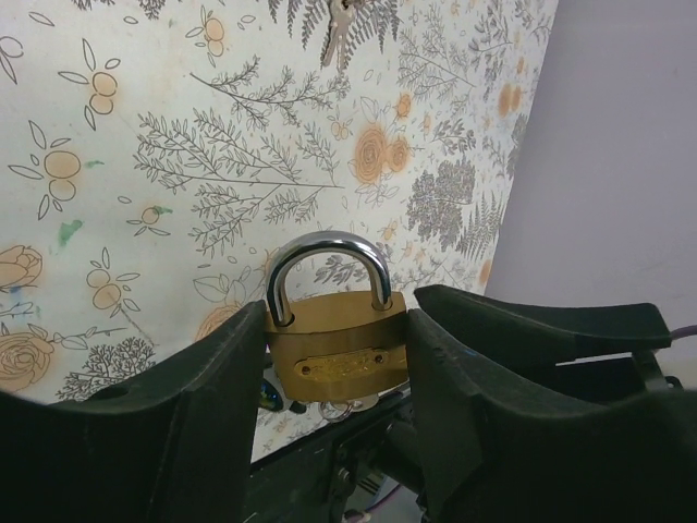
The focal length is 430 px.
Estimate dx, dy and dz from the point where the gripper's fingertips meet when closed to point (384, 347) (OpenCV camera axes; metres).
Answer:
(0.017, 0.009, -0.005)

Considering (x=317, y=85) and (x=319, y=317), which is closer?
(x=319, y=317)

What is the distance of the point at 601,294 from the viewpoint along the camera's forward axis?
0.590 metres

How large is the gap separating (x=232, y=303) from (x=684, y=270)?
0.574m

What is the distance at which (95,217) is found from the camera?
182 mm

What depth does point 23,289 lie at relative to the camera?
0.167 m

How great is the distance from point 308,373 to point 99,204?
0.385ft

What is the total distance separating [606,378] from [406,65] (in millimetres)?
259

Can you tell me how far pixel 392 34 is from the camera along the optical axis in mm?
310

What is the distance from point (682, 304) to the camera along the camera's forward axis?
53.9 cm

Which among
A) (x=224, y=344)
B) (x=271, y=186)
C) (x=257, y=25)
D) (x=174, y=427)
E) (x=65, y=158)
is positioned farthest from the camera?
(x=271, y=186)

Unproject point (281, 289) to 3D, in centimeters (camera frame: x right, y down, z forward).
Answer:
(-1.8, 0.7, 13.3)

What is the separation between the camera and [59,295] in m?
0.179

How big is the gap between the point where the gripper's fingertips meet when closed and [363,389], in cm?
2.8

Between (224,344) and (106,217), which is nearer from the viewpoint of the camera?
(224,344)

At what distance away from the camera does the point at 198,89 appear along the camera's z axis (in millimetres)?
203

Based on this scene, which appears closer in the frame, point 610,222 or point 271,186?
point 271,186

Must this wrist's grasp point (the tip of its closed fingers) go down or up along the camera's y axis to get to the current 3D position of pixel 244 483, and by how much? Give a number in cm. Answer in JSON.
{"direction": "down", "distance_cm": 4.3}

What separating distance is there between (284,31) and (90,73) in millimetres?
109

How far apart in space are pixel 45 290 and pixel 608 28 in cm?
70.6

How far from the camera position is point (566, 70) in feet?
1.963

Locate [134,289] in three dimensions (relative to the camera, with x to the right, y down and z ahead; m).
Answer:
(-0.099, 0.011, 0.204)

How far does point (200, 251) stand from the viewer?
22.9cm

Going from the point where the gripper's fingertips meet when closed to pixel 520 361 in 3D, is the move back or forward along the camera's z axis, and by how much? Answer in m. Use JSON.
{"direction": "forward", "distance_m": 0.054}

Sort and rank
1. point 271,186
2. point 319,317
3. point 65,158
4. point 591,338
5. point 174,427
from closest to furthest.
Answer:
point 174,427 < point 319,317 < point 65,158 < point 591,338 < point 271,186

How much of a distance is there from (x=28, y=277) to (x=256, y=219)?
0.118 metres

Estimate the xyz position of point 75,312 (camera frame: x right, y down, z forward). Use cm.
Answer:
(-11.6, 2.0, 18.6)
